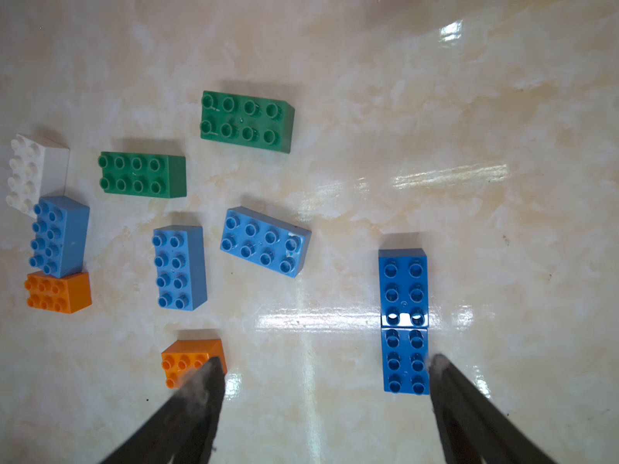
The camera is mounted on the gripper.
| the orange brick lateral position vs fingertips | 11.9cm to the left |
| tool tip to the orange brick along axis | 9.0cm |
